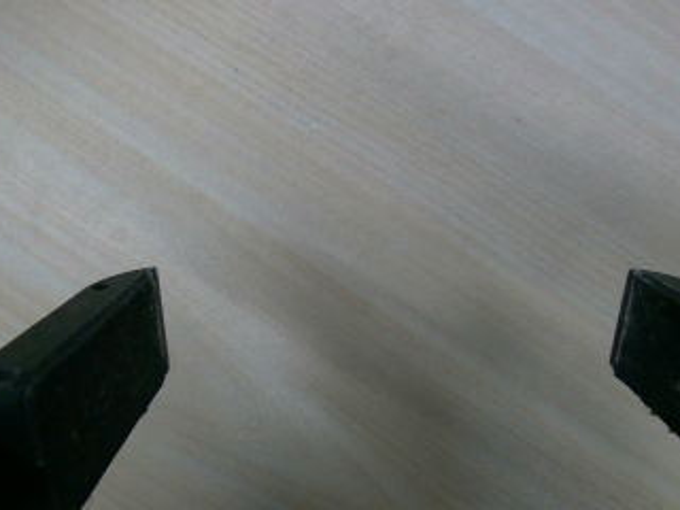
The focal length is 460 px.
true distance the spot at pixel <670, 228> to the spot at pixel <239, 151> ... 12.0 cm
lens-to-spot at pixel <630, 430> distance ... 12.6 cm
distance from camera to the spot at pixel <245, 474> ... 13.8 cm
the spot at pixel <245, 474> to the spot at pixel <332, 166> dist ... 9.5 cm
